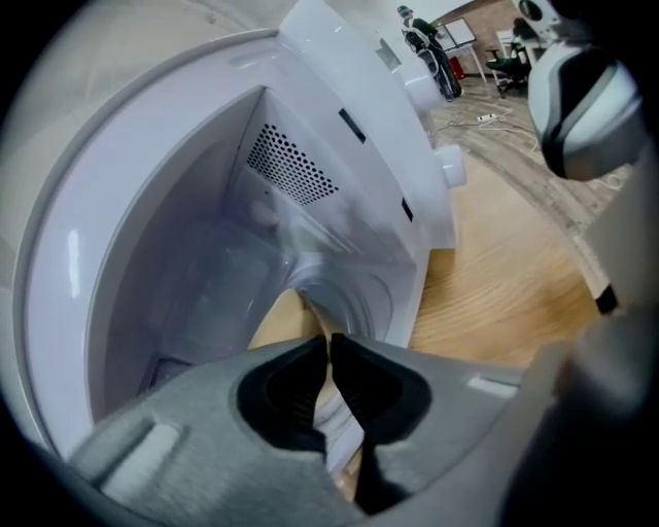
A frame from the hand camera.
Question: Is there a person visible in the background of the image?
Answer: Yes, near the top.

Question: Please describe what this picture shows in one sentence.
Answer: A robotic gripper with black fingertips is positioned at the open cavity of a white microwave resting on a wooden surface, with a person and office furniture visible in the background.

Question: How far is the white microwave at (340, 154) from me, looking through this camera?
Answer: 7.1 centimeters

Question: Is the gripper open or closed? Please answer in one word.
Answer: Closed

